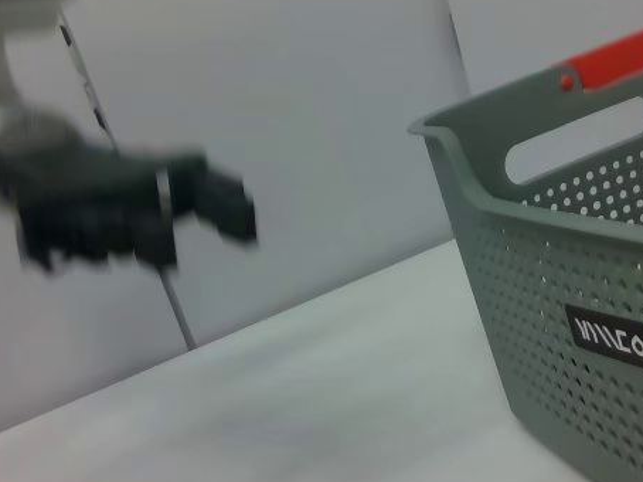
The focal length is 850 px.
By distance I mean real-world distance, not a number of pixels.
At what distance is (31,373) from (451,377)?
17.53 inches

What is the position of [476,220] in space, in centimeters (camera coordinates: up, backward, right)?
(1.1, -44.9, 8.1)

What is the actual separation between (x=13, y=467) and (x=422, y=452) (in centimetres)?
38.7

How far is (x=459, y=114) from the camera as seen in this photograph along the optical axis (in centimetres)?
52.2

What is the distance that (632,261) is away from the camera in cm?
33.3

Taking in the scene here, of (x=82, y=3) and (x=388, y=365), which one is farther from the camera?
(x=82, y=3)

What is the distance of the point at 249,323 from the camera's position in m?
0.905

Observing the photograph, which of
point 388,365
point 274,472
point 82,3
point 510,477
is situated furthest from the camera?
point 82,3

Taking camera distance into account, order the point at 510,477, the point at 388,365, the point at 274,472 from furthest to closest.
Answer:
the point at 388,365 > the point at 274,472 > the point at 510,477

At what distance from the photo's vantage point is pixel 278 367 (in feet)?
2.462

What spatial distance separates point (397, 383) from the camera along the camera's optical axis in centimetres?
64.5

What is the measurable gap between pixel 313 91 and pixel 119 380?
1.168ft

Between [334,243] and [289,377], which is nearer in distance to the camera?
[289,377]

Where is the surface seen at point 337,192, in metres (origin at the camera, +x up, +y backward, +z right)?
(0.052, -0.911, 0.017)

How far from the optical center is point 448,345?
2.232ft

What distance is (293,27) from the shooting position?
0.861m

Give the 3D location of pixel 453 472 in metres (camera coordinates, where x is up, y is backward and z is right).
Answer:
(-0.137, -0.506, 0.078)

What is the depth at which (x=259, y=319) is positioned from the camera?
2.980ft

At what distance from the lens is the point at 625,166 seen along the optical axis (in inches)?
22.37

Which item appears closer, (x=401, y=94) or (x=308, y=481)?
(x=308, y=481)

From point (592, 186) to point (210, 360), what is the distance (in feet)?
1.361

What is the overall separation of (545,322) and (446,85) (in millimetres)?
543

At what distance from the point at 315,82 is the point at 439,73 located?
5.47 inches
